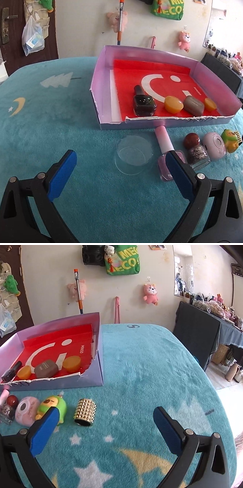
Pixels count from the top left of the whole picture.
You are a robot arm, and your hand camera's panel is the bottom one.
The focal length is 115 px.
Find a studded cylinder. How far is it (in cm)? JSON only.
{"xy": [85, 412], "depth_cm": 12.9}
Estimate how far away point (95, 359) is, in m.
0.15
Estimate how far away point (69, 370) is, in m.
0.20
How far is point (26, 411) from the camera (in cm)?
13.1
